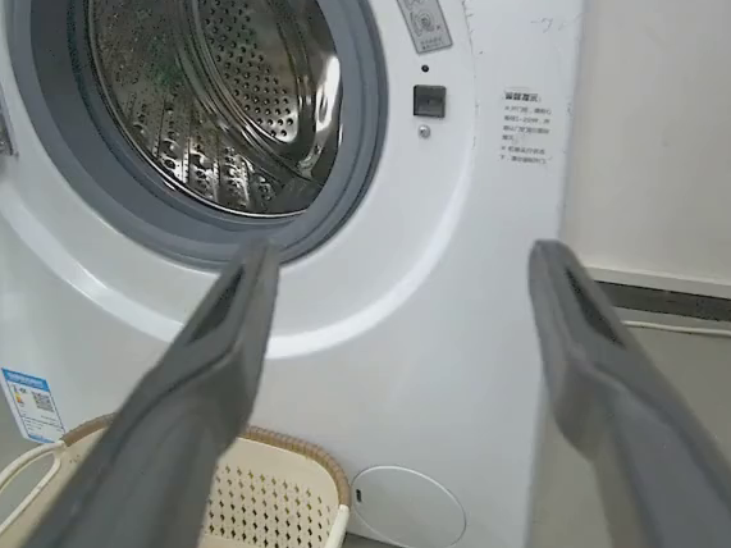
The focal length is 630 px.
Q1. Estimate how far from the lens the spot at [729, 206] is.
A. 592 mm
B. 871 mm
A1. B. 871 mm

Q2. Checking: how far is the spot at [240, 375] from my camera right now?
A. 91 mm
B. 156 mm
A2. A. 91 mm

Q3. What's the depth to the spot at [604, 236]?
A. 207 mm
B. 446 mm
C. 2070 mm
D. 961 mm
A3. D. 961 mm

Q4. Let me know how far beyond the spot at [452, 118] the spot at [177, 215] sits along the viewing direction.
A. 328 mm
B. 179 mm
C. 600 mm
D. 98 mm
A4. B. 179 mm

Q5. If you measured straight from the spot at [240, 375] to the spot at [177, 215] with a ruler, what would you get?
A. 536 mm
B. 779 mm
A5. A. 536 mm

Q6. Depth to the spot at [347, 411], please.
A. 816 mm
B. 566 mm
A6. B. 566 mm

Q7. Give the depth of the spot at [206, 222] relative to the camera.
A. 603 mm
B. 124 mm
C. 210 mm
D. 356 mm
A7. A. 603 mm

